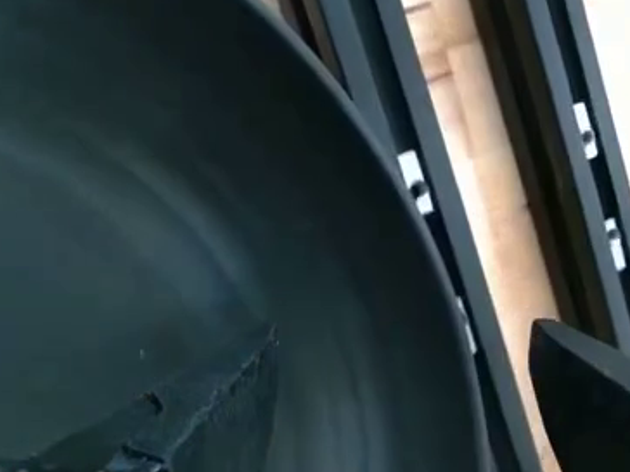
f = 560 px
[request] the depth at the spot at pixel (52, 130)? I need it in centimeters. Leave out the unit.
[reply] 11.5
[request] Estimate how far from the lens the spot at pixel (430, 452) is. I need it in centimeters. Leave out the unit.
[reply] 11.8
[request] Estimate the distance that separates the spot at pixel (575, 71) and the spot at pixel (321, 255). I need it in centimeters. Leave out the unit.
[reply] 8.7
